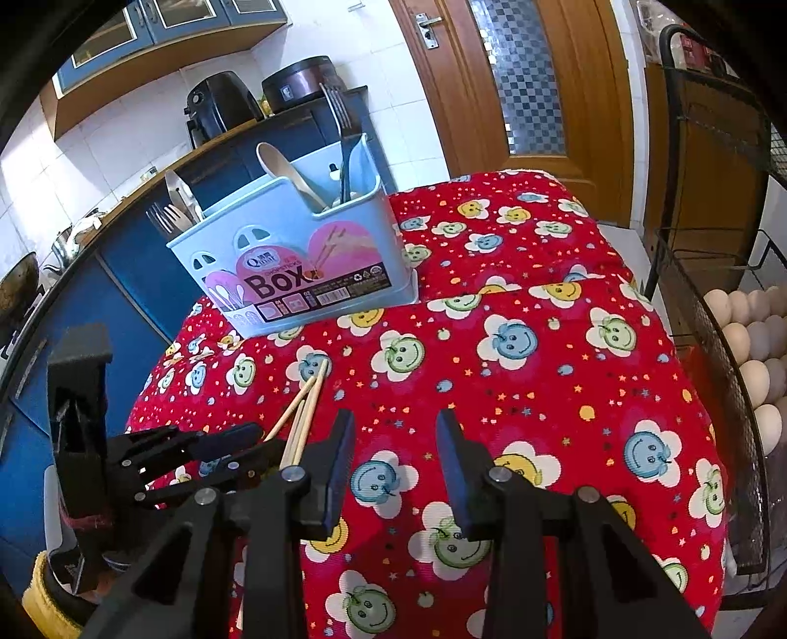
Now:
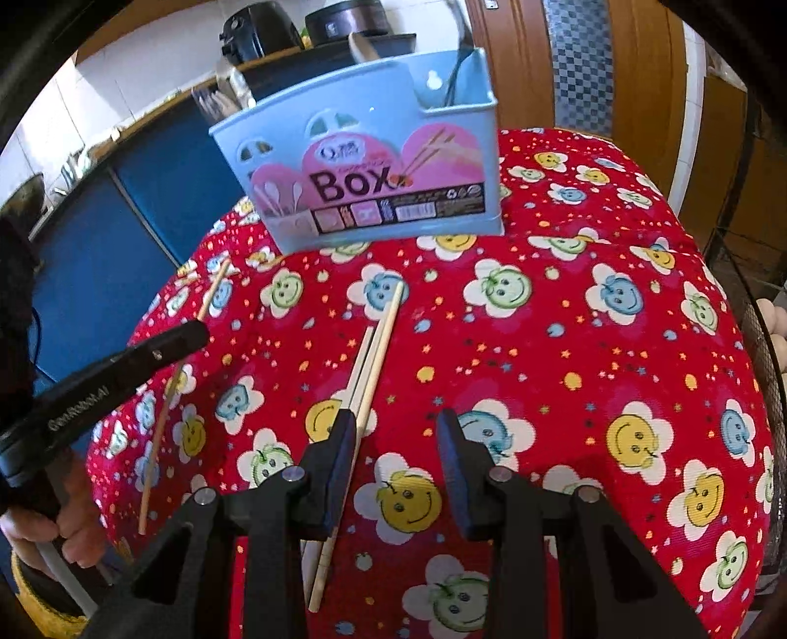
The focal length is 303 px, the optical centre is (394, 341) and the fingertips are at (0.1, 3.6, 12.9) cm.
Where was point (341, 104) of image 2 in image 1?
[254, 221]
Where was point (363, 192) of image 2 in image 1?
[288, 287]
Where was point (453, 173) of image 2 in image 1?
[354, 260]
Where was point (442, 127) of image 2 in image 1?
[334, 225]
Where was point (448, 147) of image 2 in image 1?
[343, 240]
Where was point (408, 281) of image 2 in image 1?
[331, 358]
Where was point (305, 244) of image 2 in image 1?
[257, 330]
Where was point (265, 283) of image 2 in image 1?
[229, 366]
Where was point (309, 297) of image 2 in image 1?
[259, 377]
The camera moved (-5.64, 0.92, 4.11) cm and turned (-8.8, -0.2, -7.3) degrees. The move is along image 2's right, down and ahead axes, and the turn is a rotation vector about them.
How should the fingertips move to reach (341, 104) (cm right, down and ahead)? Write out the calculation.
Match in image 1: (254, 221)
Lens distortion: too large to triangulate
Depth by eye ≈ 13.0 cm
Right of the camera ≈ -3.0 cm
Down from the camera ≈ -13.4 cm
From the fingertips = (right, down, depth) - fingertips = (-3.0, -13.4, 13.0) - (0.1, 3.6, 12.9) = (-3.1, -17.0, 0.1) cm
Between the fingers? no
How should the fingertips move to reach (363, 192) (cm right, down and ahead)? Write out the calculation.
Match in image 1: (288, 287)
Lens distortion: too large to triangulate
Depth by eye ≈ 18.2 cm
Right of the camera ≈ -2.1 cm
Down from the camera ≈ -9.8 cm
From the fingertips = (right, down, depth) - fingertips = (-2.1, -9.8, 18.2) - (0.1, 3.6, 12.9) = (-2.2, -13.4, 5.3) cm
Between the fingers? no
